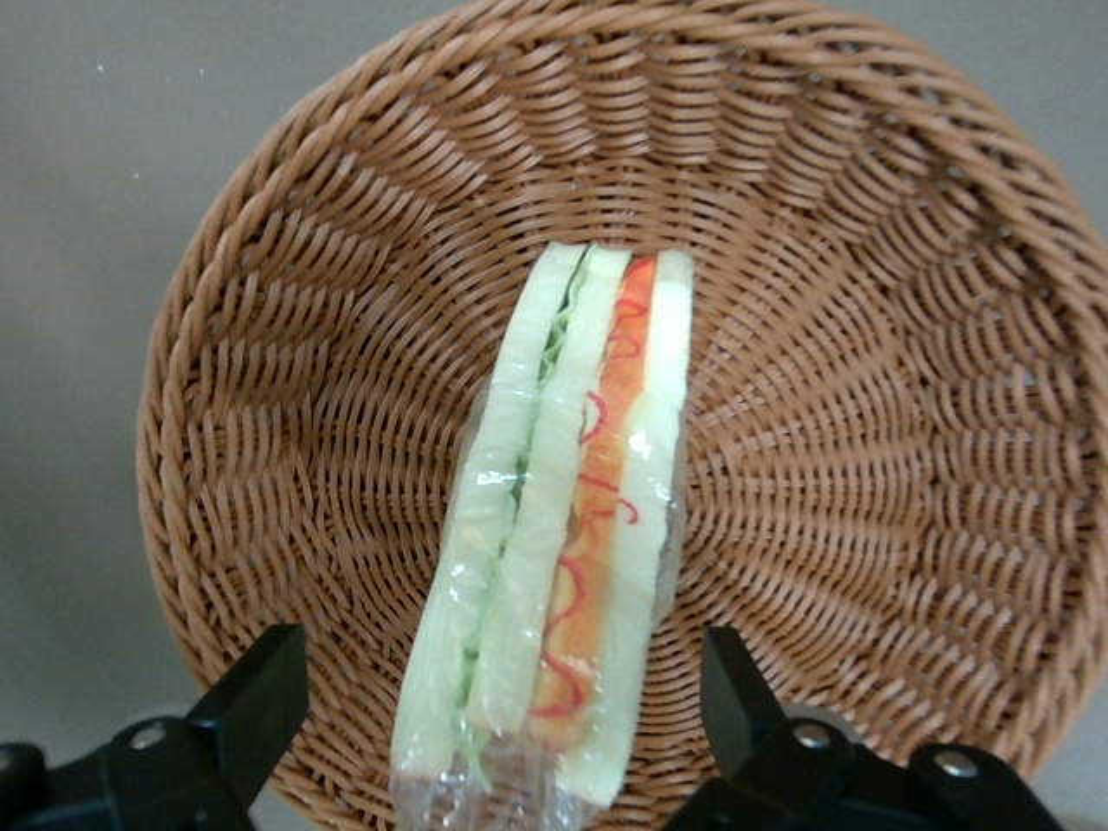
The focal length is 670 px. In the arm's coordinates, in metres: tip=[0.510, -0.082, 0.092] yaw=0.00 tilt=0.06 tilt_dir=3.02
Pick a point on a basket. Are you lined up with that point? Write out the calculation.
Basket: pixel (897, 381)
Spot straight below the gripper: (509, 639)
Offset right in the picture ≈ 0.121 m
Offset up in the picture ≈ 0.056 m
Picture right, in the arm's axes = (cos(yaw), sin(yaw)) = (cos(0.00), sin(0.00)) = (1.000, 0.000)
Picture up, in the arm's axes = (-sin(yaw), cos(yaw)) = (0.000, 1.000)
Move = offset right * picture right + offset up * picture up = 0.121 * (1.000, 0.000) + 0.056 * (0.000, 1.000) = (0.121, 0.056) m
Target = tip + move = (0.510, -0.082) + (0.121, 0.056) = (0.631, -0.026) m
Distance to move = sqrt(0.121^2 + 0.056^2) = 0.133 m
Lined up (within 0.02 m)? 0.133 >= 0.02, so no
